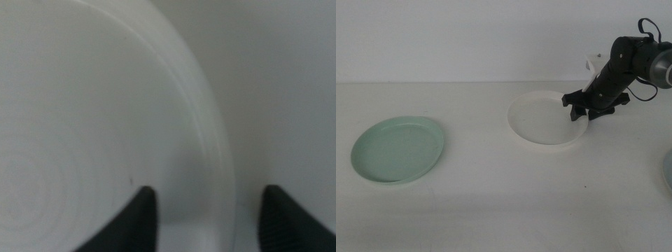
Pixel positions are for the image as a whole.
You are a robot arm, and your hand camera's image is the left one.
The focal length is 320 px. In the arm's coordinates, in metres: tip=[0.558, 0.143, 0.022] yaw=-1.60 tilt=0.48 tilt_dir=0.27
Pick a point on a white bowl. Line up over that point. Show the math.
White bowl: at (73, 126)
Going straight down, the gripper lands at: (208, 211)
Gap right in the image ~ -0.055 m
Gap up in the image ~ 0.033 m
Image right, in the arm's axes = (cos(yaw), sin(yaw)) = (cos(-1.60), sin(-1.60)) = (-0.029, -1.000)
Image up, in the arm's axes = (-sin(yaw), cos(yaw)) = (1.000, -0.029)
Move = gap right * image right + gap up * image up = -0.055 * (-0.029, -1.000) + 0.033 * (1.000, -0.029) = (0.035, 0.054) m
New position = tip + move = (0.558, 0.143) + (0.035, 0.054) = (0.593, 0.197) m
Length of the move = sqrt(0.035**2 + 0.054**2) = 0.064 m
Already lined up (within 0.02 m)? 0.064 >= 0.02, so no
